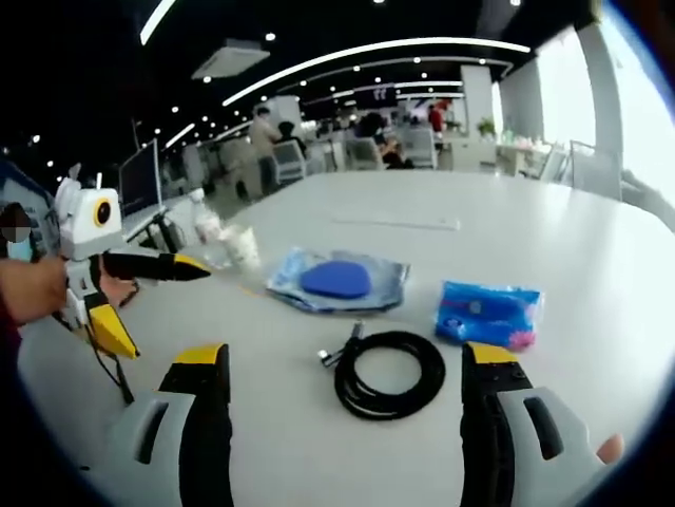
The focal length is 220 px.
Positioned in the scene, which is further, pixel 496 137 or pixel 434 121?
pixel 434 121

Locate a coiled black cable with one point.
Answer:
(388, 374)

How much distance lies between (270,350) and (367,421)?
146 millimetres

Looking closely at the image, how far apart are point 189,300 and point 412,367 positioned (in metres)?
0.403

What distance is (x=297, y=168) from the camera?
2.726m

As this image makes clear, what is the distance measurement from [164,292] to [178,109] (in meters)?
4.911

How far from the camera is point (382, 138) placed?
2.242 m

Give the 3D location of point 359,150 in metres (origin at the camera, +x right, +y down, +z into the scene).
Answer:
(0.192, -1.096, 2.320)

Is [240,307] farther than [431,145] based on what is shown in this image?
No

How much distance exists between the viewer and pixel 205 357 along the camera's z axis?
7.9 centimetres

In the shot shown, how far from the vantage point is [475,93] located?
3489mm

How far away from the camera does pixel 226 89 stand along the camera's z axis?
324.3 centimetres

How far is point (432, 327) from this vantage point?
9.45 inches

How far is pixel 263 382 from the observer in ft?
0.675

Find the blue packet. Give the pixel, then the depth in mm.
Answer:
(488, 314), 215 mm

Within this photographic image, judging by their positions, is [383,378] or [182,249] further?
[182,249]

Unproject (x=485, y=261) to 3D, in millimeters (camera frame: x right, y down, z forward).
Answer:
(245, 21, 325)

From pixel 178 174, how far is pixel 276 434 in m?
5.392

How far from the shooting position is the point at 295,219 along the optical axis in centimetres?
63.0

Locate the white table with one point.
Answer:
[548, 211]
